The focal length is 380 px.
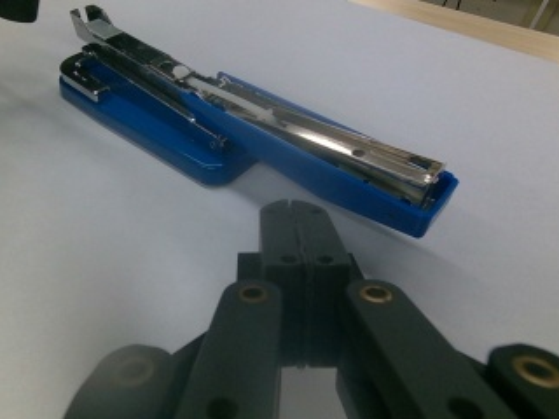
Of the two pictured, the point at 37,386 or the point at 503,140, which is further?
the point at 503,140

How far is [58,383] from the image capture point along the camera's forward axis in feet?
0.370

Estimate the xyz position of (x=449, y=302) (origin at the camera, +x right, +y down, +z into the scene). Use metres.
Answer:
(0.060, 0.033, 0.138)

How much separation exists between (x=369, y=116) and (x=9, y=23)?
27.8cm

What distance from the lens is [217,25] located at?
28.0 cm

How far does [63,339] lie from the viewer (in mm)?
122

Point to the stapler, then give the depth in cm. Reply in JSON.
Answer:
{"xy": [280, 131], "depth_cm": 14.6}

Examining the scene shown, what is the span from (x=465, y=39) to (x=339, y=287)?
0.272 m

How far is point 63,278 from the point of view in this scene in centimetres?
13.6

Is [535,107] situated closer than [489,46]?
Yes

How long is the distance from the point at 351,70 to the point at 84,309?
20.2cm

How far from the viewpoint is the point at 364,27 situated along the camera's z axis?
284 millimetres

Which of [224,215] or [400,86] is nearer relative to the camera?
[224,215]

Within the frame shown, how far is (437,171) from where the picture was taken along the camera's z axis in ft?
0.398

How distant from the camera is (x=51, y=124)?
0.196 meters

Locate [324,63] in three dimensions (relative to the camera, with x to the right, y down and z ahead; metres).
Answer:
(0.028, -0.094, 0.246)

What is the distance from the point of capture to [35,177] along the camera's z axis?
170 mm
